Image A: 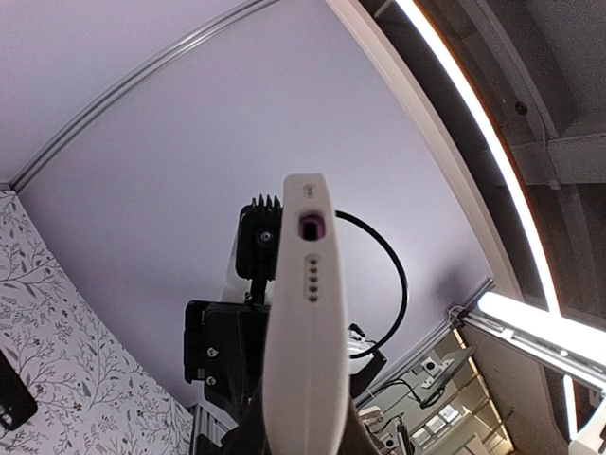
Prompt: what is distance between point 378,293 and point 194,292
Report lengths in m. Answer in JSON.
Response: {"result_m": 0.468}

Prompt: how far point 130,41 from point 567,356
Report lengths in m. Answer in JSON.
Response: {"result_m": 1.166}

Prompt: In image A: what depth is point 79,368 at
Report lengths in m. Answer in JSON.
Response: {"result_m": 0.448}

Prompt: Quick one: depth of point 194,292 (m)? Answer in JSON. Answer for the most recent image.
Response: {"result_m": 0.723}

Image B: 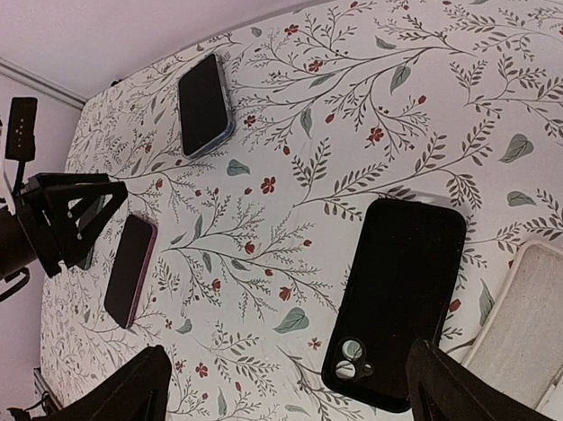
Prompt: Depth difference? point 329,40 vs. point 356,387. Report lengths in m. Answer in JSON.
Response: {"result_m": 0.087}

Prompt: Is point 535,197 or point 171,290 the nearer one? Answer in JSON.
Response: {"result": "point 535,197"}

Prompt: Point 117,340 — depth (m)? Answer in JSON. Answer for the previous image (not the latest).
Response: {"result_m": 0.634}

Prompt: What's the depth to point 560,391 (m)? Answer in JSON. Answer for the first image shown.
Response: {"result_m": 2.780}

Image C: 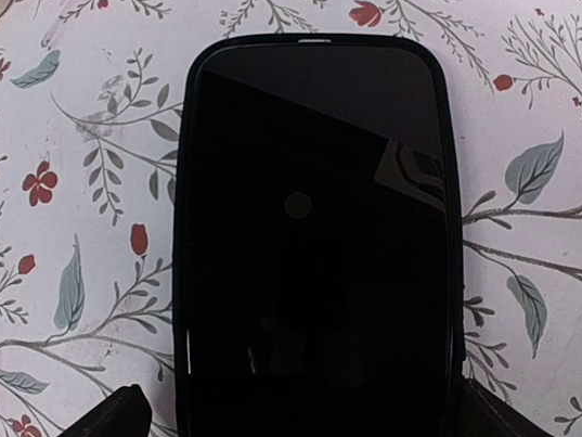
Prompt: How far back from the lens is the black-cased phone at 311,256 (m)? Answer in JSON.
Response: {"result_m": 0.098}

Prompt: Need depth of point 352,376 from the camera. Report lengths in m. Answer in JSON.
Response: {"result_m": 0.093}

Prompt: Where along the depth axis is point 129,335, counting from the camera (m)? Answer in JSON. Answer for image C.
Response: {"result_m": 0.103}

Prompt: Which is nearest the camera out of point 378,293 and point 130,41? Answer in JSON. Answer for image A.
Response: {"result": "point 130,41"}

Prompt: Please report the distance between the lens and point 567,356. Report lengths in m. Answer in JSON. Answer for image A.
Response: {"result_m": 0.461}

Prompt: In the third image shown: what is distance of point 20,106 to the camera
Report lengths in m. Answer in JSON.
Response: {"result_m": 0.117}

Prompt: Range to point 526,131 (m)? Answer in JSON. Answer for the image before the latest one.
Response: {"result_m": 0.176}

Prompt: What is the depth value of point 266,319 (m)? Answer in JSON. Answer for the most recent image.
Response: {"result_m": 0.097}

